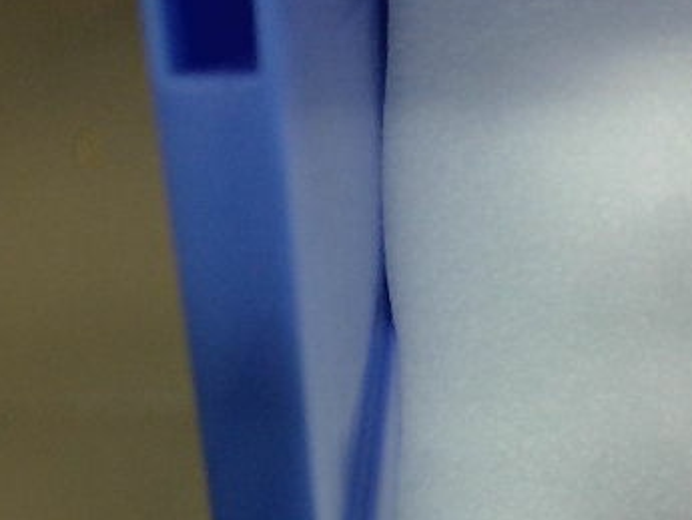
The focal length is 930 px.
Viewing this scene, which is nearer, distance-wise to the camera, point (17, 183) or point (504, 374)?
point (504, 374)

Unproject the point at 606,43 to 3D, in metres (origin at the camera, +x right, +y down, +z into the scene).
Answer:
(0.046, -0.039, 0.171)

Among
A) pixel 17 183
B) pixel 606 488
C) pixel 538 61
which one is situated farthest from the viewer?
pixel 17 183

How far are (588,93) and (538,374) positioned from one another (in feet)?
0.18

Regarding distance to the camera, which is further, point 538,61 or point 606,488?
point 606,488

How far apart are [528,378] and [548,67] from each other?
0.201 ft

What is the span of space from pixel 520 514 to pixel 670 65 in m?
0.10

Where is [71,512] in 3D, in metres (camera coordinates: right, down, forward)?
(-0.081, 0.075, 0.267)

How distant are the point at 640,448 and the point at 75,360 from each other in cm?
14.7

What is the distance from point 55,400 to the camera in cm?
25.5

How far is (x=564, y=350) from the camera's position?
18.7 cm

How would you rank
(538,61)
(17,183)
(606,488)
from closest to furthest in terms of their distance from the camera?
(538,61)
(606,488)
(17,183)

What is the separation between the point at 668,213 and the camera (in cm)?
17.8

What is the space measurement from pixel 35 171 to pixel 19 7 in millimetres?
40

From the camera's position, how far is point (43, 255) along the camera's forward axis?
241mm

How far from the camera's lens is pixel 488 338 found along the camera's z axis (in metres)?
0.19

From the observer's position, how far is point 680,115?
174 mm

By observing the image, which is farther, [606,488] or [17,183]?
[17,183]

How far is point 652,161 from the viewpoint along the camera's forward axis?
17.6cm

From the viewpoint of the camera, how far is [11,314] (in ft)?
0.81

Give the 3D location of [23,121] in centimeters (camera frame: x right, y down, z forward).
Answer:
(-8.1, -3.5, 22.9)

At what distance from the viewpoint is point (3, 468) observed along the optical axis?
0.26m
